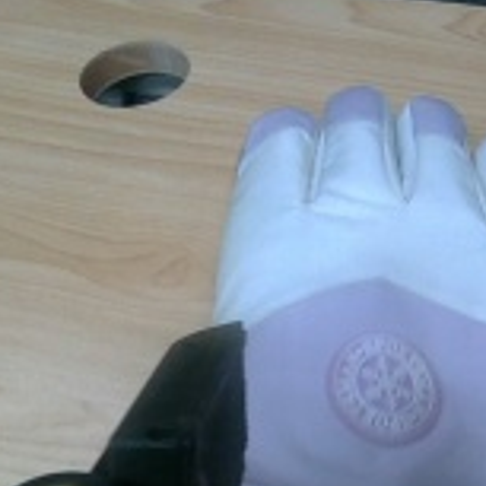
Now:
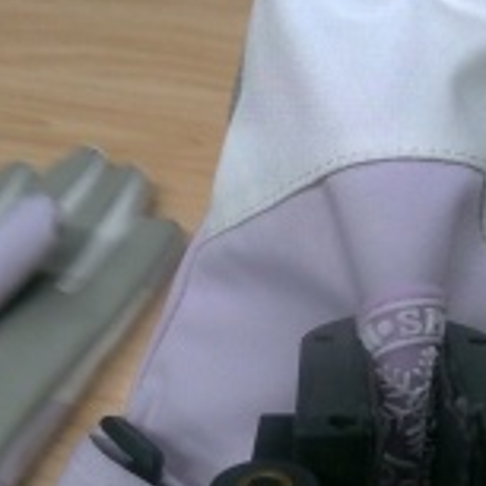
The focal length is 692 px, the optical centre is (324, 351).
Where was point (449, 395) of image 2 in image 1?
on the gripper
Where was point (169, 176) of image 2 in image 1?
out of view
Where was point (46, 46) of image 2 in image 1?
out of view
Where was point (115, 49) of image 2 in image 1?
out of view
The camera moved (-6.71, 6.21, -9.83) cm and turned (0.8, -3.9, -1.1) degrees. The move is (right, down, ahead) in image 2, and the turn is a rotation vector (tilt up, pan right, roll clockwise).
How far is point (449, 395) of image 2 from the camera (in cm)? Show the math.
In image 1: it moves with the camera, so can't triangulate
Depth by eye ≈ 8.9 cm
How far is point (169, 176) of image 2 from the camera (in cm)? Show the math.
In image 1: out of view, so can't triangulate
Depth by eye ≈ 35.9 cm
